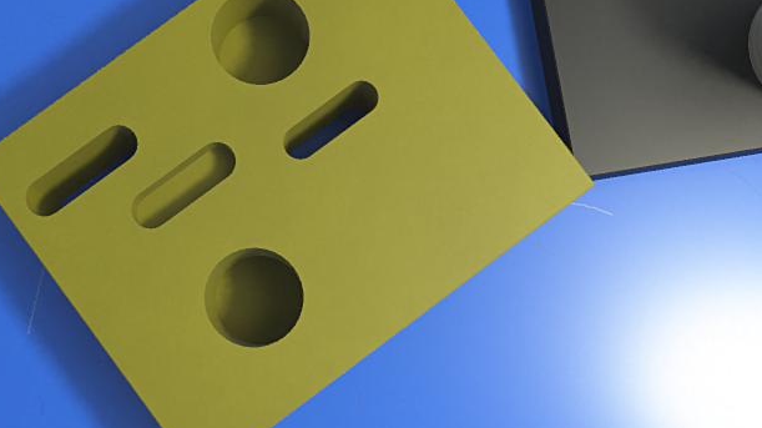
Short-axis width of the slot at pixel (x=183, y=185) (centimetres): 1.3
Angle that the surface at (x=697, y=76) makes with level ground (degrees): 0
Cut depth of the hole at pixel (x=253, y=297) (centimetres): 3.3
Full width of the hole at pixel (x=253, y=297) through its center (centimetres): 3.3
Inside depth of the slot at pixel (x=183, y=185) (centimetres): 0.9
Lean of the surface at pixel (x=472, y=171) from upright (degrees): 90
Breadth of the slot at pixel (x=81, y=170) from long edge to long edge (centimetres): 1.3
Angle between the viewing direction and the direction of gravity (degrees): 9
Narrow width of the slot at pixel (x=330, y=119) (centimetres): 1.2
